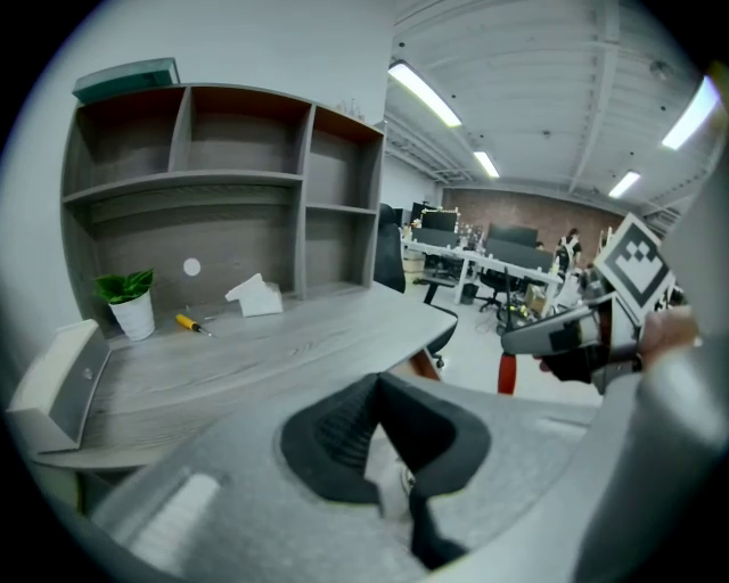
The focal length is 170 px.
Operator: I want to know how far the point at <434, 196> is from the camera.
Robot: 14.9ft.
Operator: Camera distance of the point at <496, 286>?
Robot: 6.6ft.
Operator: Please determine whether the point at <447, 191> is closer to the camera than the point at <336, 219>. Write 1 for yes and 0 for no.
Robot: 0
Operator: Checking: how far is the point at <457, 200> from my camera right now?
Robot: 14.2ft.
